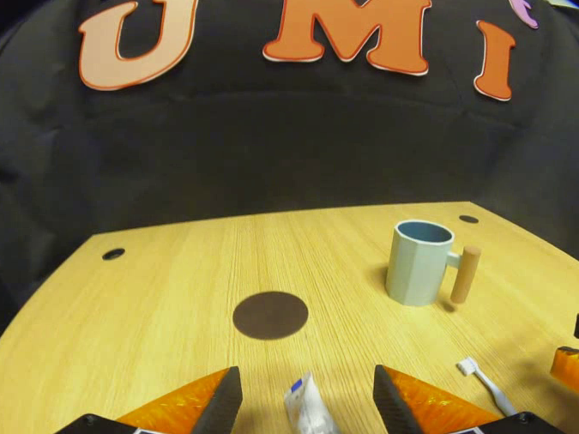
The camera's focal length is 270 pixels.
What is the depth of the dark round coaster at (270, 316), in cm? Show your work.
Actual size ~ 9.1 cm
Edges: (232, 315), (308, 315)
Size in the image = 308 - 232 = 76 px
Distance = focal length * actual size / size in the image = 270 * 9.1 / 76 = 32.3 cm
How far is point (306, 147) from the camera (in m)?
0.585
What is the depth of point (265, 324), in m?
0.299
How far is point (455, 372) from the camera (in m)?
0.217
